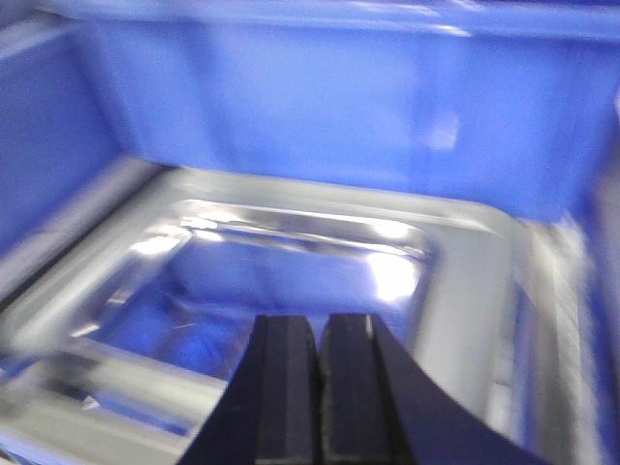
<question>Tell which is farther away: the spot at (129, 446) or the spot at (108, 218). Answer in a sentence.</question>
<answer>The spot at (108, 218) is the more distant one.</answer>
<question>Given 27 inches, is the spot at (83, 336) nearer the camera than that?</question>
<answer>yes</answer>
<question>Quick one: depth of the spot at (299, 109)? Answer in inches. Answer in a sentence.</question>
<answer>I'd estimate 16 inches.</answer>
